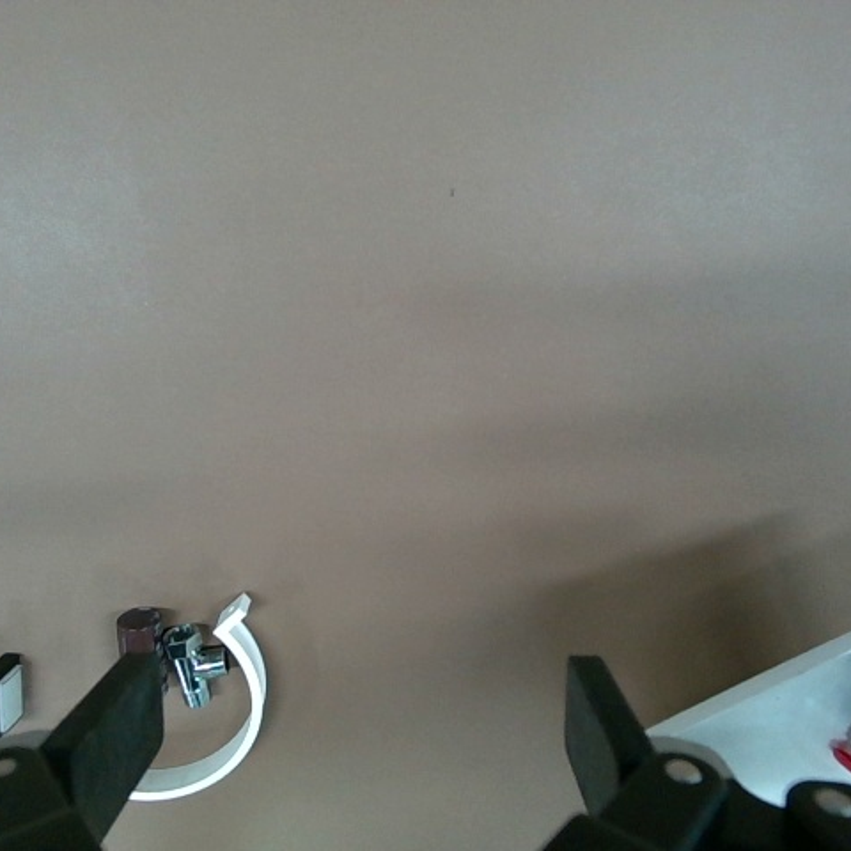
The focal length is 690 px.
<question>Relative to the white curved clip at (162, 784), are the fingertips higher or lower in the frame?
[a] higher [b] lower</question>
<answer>[a]</answer>
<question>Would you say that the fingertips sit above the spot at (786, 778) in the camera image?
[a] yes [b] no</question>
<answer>[a]</answer>
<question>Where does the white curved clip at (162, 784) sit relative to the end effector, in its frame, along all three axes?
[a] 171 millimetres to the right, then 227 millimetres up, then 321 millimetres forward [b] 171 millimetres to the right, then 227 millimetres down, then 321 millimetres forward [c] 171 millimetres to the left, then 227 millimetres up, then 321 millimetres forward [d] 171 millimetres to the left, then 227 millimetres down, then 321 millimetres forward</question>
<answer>[d]</answer>
